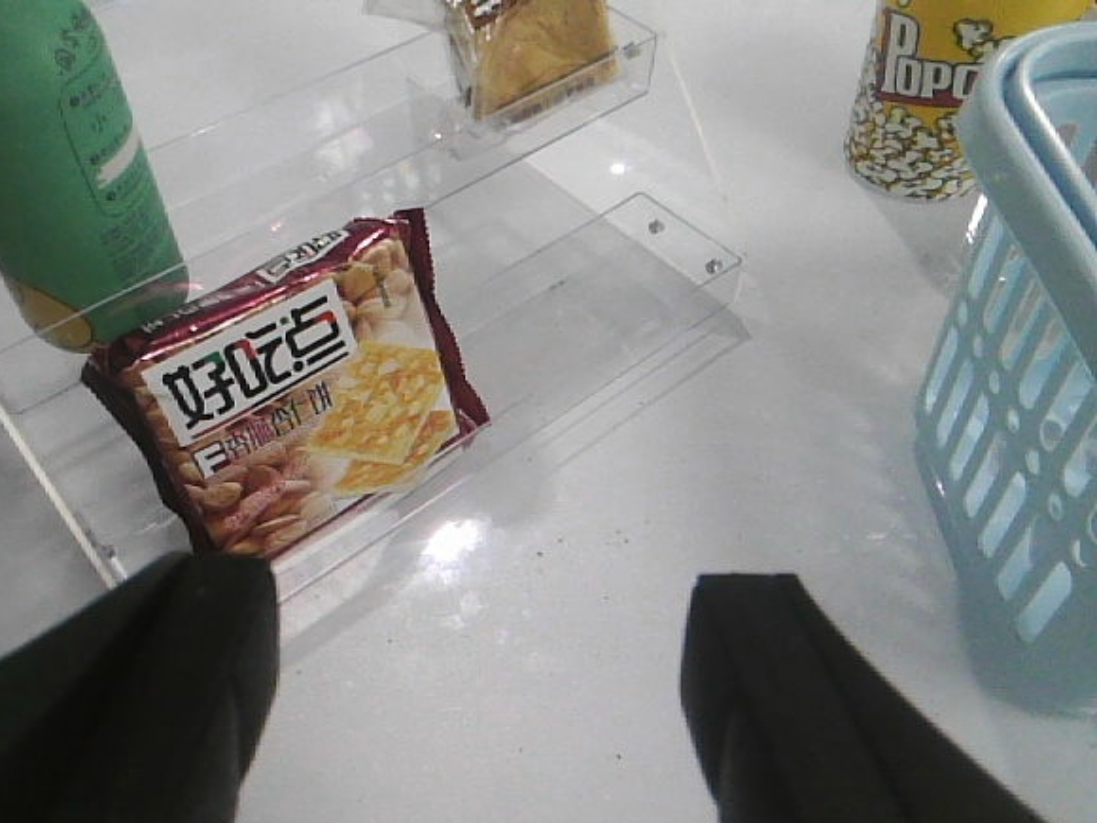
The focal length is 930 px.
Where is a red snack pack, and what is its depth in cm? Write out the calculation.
Position in the image: (305, 388)
Endpoints: (151, 470), (444, 320)
Size in pixels = √((444 − 151)² + (470 − 320)²) = 329 px
True size ≈ 13.5 cm
Distance = focal length × true size / size in pixels = 930 × 13.5 / 329 = 38.2 cm
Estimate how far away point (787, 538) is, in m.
0.425
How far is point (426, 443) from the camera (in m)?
0.423
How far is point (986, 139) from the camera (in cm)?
31.7
